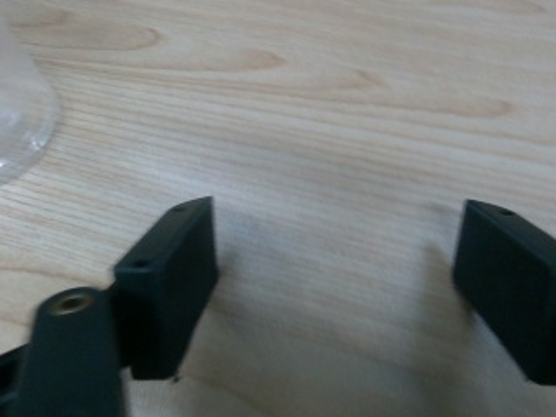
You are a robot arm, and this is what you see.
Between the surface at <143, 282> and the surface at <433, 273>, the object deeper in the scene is the surface at <433, 273>.
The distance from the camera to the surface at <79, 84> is 14.3 cm.
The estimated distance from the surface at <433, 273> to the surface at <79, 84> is 13.9 cm.
